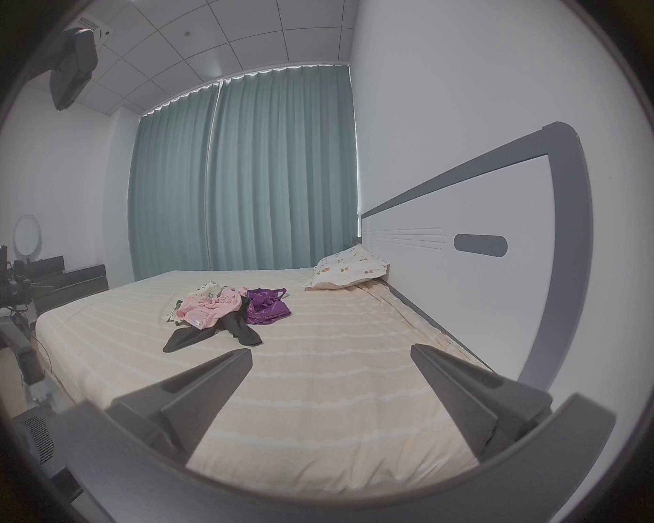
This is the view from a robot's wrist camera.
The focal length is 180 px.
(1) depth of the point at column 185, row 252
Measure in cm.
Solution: Its depth is about 185.6 cm.
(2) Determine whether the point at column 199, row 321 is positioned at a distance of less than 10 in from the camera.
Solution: no
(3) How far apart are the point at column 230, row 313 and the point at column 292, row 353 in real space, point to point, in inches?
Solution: They're about 10.3 in apart.
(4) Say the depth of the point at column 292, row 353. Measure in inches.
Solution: It's about 16.4 in away.
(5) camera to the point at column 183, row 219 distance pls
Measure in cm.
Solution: Around 178.8 cm.
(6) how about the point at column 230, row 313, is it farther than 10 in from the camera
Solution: yes
